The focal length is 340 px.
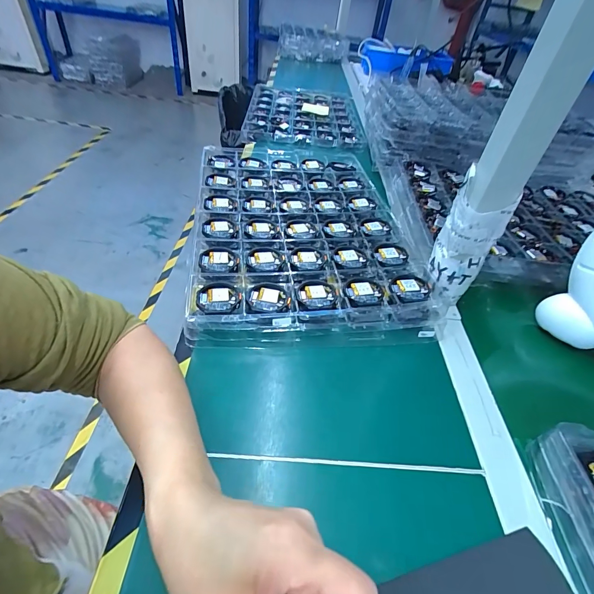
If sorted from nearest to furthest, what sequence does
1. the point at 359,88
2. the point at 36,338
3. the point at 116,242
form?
the point at 36,338, the point at 359,88, the point at 116,242

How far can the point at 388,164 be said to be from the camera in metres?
0.726

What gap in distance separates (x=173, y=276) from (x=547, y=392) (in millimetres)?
1470

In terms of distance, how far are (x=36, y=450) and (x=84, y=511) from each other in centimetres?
79.1

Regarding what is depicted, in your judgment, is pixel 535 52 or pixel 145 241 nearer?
pixel 535 52

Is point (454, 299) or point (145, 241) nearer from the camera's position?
point (454, 299)

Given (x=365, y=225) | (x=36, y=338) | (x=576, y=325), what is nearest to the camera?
(x=36, y=338)

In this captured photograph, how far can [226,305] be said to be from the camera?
0.376m

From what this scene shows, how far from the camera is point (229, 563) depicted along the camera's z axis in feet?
0.499

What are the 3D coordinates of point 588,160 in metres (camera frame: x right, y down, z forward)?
(0.596, -0.280, 0.697)

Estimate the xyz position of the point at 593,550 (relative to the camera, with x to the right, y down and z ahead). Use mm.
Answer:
(223, 191, 256)

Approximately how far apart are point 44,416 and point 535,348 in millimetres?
1270

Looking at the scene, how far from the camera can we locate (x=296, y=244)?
48.2 centimetres

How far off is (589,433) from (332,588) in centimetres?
29.3

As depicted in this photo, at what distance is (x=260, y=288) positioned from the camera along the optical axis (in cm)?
40.5

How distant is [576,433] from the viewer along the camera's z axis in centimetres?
30.4

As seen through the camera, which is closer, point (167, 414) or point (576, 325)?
point (167, 414)

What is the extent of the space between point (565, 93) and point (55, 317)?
43.5 centimetres

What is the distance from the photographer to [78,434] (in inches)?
40.44

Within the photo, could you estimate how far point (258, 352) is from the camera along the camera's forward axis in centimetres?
37.4

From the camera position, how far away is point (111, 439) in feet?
3.354

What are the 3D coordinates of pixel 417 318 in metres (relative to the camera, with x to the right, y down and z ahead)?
(0.140, 0.025, 0.394)

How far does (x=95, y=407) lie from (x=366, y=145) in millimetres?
1114
